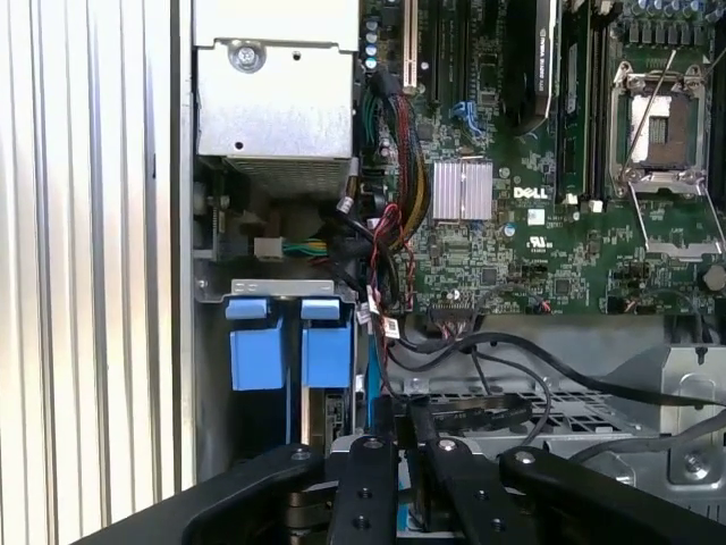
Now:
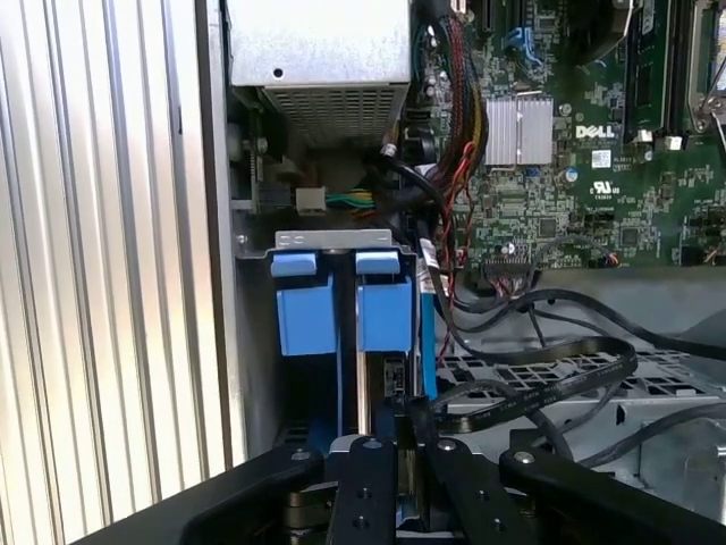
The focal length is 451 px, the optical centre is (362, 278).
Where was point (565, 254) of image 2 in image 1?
[505, 301]
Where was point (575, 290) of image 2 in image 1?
[514, 333]
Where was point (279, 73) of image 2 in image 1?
[240, 145]
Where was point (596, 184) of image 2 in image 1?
[531, 239]
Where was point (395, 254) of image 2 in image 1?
[336, 302]
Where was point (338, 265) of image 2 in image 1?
[289, 309]
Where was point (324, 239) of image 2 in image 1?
[275, 287]
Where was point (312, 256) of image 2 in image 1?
[263, 301]
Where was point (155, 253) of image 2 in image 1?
[123, 289]
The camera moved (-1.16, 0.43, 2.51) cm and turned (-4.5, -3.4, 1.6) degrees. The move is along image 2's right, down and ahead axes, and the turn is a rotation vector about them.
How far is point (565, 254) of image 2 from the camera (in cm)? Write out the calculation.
Match in image 1: (505, 301)
Lens distortion: small
With the camera's turn undone = (505, 301) rotated by (4.5, 3.4, -1.6) degrees = (535, 261)
Parallax in x = 535 − 565 = -30 px
Pixels from centre = 535 − 362 = 173 px
Depth = (focal length × move right − pixels from centre × move ahead) / parallax = (451 × (-1.16) − 173 × 2.51) / (-30) = (-523.16 − 434.23) / (-30) = -957.39 / (-30) = 31.9 cm
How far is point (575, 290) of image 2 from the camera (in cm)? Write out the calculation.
Match in image 1: (514, 333)
Lens distortion: small
With the camera's turn undone = (514, 333) rotated by (4.5, 3.4, -1.6) degrees = (544, 293)
Parallax in x = 544 − 575 = -31 px
Pixels from centre = 544 − 362 = 182 px
Depth = (focal length × move right − pixels from centre × move ahead) / parallax = (451 × (-1.16) − 182 × 2.51) / (-31) = (-523.16 − 456.82) / (-31) = -979.98 / (-31) = 31.6 cm
